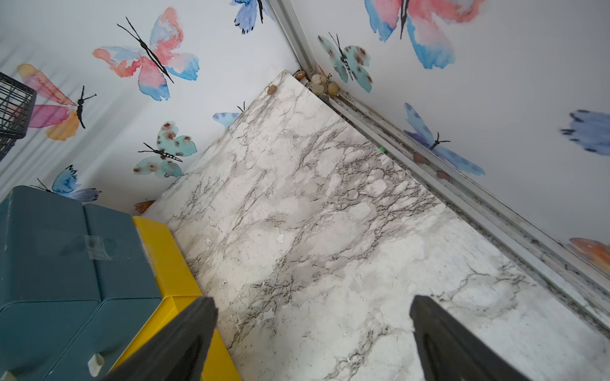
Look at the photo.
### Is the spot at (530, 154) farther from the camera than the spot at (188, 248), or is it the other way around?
spot at (188, 248)

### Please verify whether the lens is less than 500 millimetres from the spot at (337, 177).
Yep.

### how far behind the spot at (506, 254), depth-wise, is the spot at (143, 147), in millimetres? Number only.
215

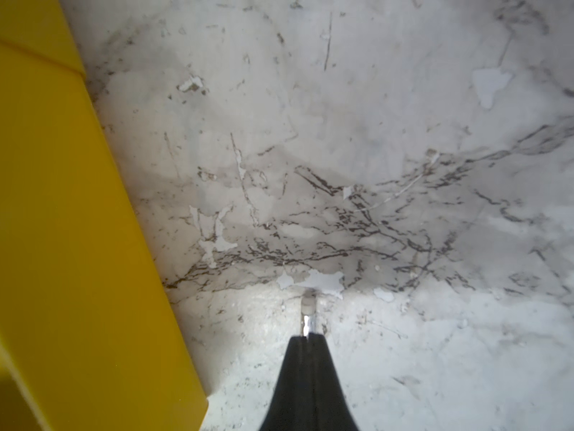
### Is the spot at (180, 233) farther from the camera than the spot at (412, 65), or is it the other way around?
spot at (180, 233)

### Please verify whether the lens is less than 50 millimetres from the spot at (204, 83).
Nope.

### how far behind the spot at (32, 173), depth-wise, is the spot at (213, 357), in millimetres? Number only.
53

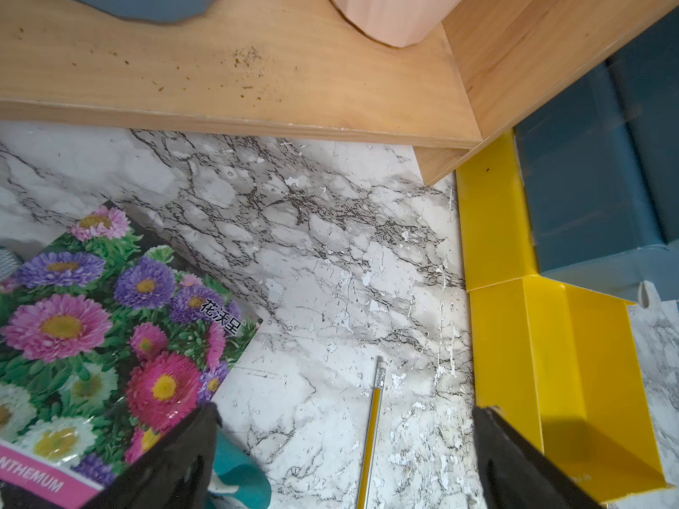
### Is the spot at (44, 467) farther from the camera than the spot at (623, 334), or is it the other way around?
spot at (623, 334)

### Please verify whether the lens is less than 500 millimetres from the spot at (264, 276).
Yep.

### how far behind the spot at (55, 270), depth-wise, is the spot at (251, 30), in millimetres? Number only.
27

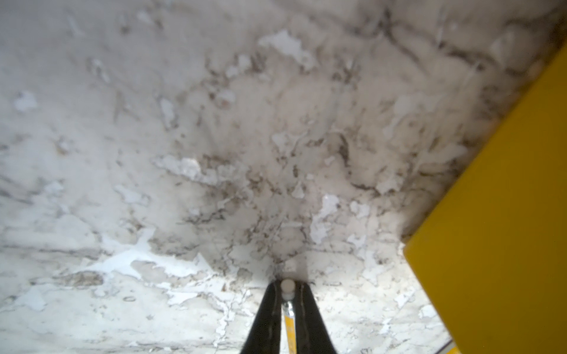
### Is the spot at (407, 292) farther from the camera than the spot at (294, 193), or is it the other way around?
spot at (407, 292)

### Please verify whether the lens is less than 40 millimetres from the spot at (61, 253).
Nope.

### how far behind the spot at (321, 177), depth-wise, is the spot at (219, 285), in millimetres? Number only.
25

